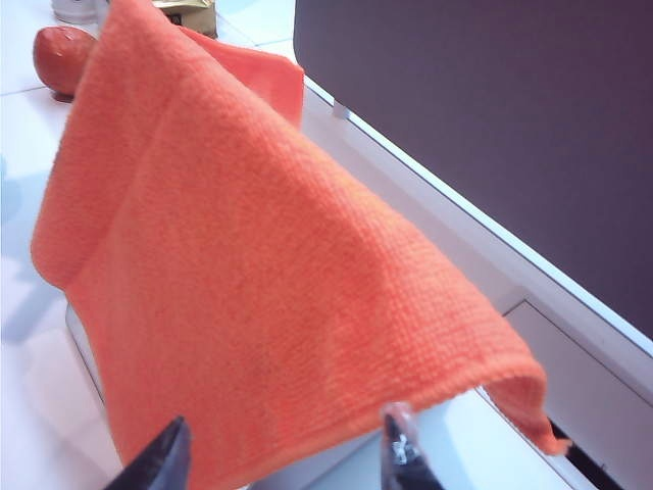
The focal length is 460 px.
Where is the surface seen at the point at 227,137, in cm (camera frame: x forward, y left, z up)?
(16.8, 3.8, 3.8)

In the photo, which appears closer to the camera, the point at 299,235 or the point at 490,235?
the point at 299,235

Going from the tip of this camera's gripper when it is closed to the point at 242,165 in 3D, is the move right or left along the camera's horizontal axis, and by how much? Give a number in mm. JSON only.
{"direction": "left", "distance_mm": 23}

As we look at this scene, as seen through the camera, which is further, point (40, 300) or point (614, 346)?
point (614, 346)

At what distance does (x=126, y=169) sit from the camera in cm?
22.6

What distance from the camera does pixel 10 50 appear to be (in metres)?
0.59

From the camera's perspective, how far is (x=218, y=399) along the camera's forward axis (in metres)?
0.20

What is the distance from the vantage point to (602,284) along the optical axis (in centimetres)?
38.8

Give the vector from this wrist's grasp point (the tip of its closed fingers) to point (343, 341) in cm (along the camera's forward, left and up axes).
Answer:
(4.0, -1.2, 0.9)

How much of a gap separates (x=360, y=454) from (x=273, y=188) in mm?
219

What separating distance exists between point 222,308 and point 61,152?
140mm

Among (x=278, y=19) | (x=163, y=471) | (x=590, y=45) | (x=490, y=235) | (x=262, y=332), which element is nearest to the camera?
(x=163, y=471)

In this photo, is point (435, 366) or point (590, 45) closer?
point (435, 366)

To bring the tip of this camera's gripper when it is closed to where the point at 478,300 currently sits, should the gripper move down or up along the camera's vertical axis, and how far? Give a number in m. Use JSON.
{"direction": "up", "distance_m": 0.022}

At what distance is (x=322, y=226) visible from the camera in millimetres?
141

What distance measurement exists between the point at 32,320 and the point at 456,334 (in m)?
0.34

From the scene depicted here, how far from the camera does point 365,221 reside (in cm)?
13.3

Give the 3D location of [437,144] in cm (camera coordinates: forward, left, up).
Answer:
(47.0, -10.6, 10.0)

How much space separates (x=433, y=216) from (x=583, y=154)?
15.3 centimetres

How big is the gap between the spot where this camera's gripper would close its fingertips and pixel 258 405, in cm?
8.5

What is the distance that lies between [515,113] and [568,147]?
0.169 ft

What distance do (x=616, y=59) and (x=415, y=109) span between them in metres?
0.19

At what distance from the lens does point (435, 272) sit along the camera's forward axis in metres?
0.12

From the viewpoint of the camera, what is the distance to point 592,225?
0.37 m

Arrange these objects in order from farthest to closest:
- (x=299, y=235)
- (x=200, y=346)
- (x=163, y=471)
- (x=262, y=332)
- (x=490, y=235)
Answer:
(x=490, y=235)
(x=200, y=346)
(x=262, y=332)
(x=299, y=235)
(x=163, y=471)

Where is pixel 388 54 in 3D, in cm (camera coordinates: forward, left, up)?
(47.3, -5.7, 19.2)

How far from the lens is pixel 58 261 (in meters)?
0.27
